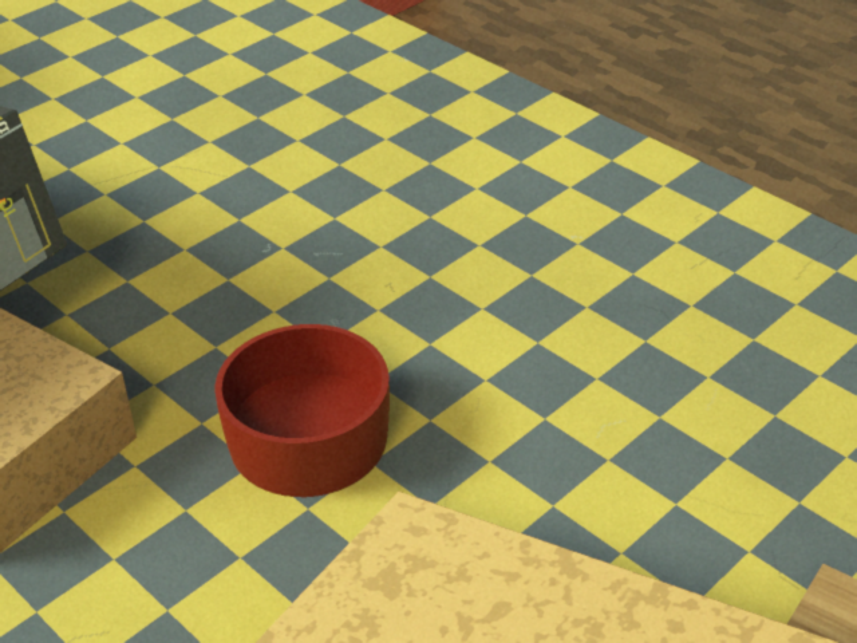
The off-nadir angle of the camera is 49°.
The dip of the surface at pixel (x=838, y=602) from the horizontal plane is 0°.
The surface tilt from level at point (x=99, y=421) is 90°.
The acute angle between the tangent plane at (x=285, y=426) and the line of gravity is 90°.
